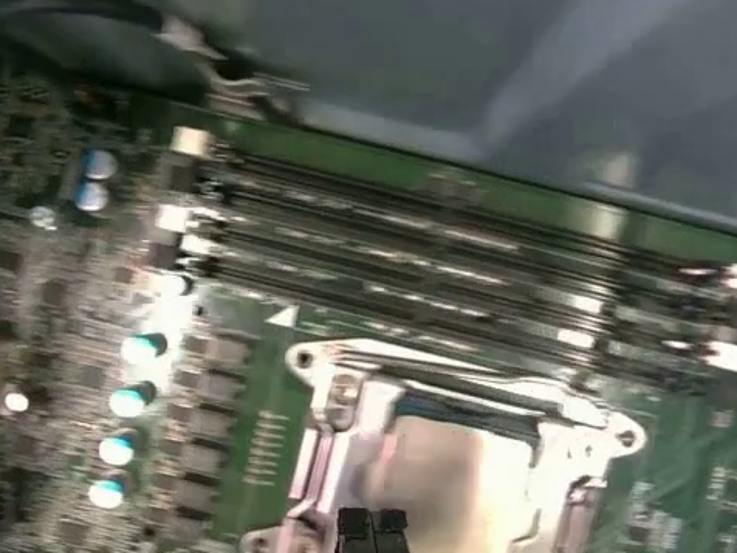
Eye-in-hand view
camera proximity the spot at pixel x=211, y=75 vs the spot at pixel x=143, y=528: The spot at pixel x=211, y=75.
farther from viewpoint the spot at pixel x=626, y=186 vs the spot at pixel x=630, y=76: The spot at pixel x=626, y=186.
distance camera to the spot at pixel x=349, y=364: 171 millimeters.
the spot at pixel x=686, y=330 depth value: 171 millimeters.
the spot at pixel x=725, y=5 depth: 77 millimeters.
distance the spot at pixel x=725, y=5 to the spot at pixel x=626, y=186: 92 millimeters.
